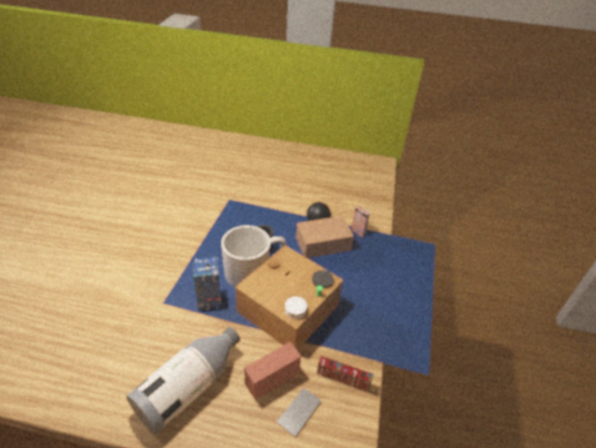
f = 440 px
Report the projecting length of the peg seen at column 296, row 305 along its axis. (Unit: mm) 15
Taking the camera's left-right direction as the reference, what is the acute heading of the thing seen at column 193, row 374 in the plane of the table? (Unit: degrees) 50
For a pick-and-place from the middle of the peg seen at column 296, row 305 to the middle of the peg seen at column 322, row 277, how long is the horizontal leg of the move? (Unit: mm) 83
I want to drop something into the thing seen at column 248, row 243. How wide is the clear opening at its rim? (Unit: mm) 83
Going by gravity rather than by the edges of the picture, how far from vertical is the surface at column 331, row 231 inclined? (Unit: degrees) 90
